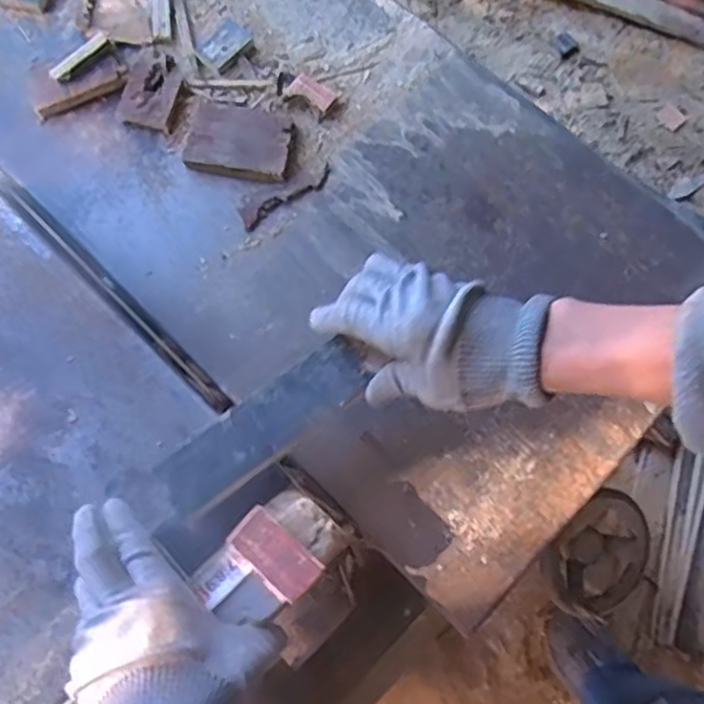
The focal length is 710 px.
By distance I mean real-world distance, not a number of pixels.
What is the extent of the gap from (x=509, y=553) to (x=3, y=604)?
0.38 m

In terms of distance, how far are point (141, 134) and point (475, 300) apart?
0.36 metres

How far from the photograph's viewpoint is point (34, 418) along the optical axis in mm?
566

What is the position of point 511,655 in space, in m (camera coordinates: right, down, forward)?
(0.234, 0.445, 1.035)

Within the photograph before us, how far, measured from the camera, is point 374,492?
55.2 cm

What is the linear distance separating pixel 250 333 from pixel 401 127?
0.782 ft

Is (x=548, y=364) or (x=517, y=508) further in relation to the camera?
(x=517, y=508)

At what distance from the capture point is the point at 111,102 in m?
0.65

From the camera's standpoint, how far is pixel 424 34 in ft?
2.23

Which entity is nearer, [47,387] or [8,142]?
[47,387]

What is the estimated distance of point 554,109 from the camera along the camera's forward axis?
61.28 inches

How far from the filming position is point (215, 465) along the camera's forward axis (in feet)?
1.64

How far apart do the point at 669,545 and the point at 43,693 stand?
3.358 ft

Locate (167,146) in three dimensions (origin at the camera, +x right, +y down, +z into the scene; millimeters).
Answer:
(-165, -184, 633)

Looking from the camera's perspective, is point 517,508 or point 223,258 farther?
point 223,258

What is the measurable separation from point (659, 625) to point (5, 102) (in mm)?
1173

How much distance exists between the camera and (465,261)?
0.61 meters

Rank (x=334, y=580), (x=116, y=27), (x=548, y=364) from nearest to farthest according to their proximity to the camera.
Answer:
(x=548, y=364) < (x=116, y=27) < (x=334, y=580)

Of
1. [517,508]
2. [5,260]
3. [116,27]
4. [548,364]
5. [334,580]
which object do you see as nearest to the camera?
[548,364]

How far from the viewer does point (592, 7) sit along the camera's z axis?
1590 mm

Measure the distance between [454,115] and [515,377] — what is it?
32.2cm

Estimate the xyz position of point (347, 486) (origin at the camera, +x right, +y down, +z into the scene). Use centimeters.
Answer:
(-0.3, 10.5, 55.2)

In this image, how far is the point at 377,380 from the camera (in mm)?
498
